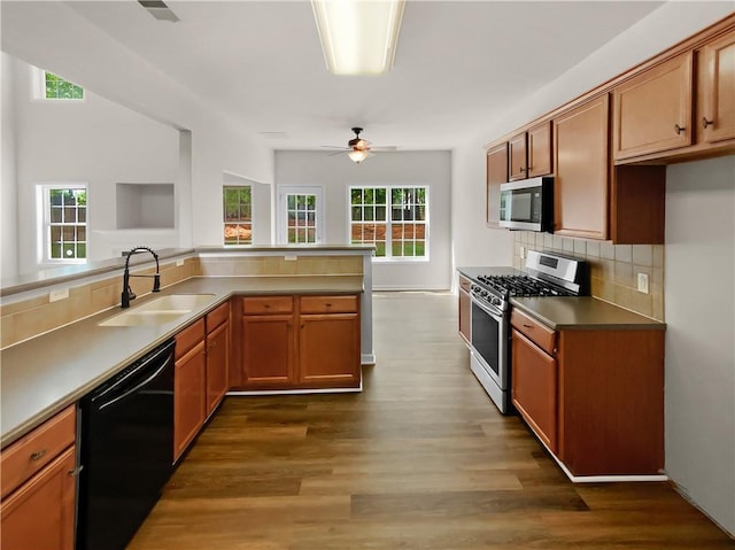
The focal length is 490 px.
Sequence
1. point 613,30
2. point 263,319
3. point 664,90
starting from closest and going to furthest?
1. point 664,90
2. point 613,30
3. point 263,319

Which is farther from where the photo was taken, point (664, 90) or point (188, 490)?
point (188, 490)

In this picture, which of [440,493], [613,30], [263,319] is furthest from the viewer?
[263,319]

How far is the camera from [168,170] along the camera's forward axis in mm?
7668

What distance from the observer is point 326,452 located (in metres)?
2.98

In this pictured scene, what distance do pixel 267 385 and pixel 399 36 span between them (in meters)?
2.74

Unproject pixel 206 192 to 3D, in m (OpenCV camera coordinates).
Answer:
(-1.73, -0.89, 5.28)

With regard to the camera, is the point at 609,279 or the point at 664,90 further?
the point at 609,279

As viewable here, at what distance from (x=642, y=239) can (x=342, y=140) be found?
585cm

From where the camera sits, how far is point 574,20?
9.59 ft

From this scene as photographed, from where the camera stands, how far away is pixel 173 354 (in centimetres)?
258

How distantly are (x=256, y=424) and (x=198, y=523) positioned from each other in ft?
3.73

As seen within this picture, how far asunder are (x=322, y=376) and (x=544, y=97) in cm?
323

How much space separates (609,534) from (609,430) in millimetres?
583

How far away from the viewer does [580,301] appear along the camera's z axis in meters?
3.20

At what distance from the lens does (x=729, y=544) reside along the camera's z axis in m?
2.10

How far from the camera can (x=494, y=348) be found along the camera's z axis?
3643 millimetres

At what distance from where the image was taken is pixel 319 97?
491 centimetres

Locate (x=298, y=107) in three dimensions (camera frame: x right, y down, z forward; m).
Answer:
(-0.76, -1.83, 5.38)

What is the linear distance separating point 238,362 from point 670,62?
3342 millimetres

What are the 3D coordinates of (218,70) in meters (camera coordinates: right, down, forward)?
(-1.20, -1.65, 3.96)

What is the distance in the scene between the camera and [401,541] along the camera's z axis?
2.14 metres

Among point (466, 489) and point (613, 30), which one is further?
point (613, 30)
